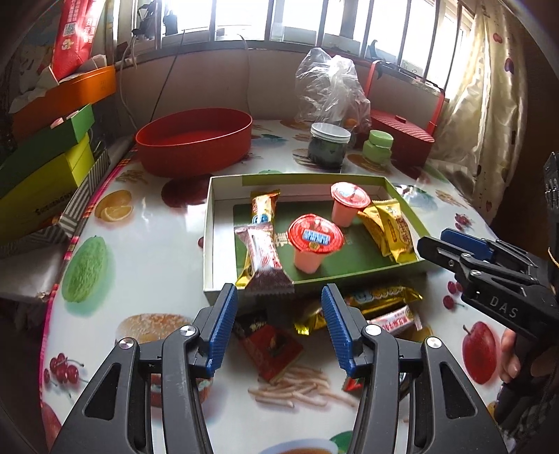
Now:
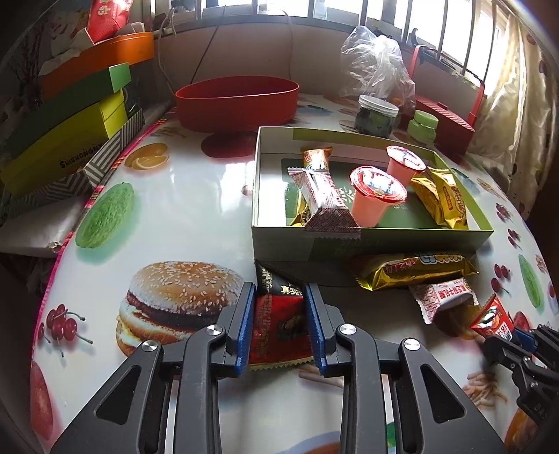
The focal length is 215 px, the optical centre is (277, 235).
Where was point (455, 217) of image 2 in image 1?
[400, 248]
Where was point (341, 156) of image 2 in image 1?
[290, 195]
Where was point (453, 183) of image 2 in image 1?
[399, 214]
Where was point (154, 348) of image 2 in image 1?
on the gripper
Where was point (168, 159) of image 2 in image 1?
[133, 210]
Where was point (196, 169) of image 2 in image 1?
[158, 221]
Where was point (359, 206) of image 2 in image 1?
[299, 255]
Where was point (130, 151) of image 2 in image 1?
[98, 198]
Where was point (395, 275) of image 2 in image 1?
hidden
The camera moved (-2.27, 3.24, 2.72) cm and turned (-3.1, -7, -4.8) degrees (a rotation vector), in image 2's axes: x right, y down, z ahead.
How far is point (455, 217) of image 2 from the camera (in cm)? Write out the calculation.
In image 1: (400, 248)
Lens distortion: too large to triangulate
Depth by eye ≈ 15.6 cm
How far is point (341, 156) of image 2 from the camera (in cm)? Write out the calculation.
In image 1: (290, 195)
Lens distortion: too large to triangulate
Depth by eye ≈ 23.6 cm
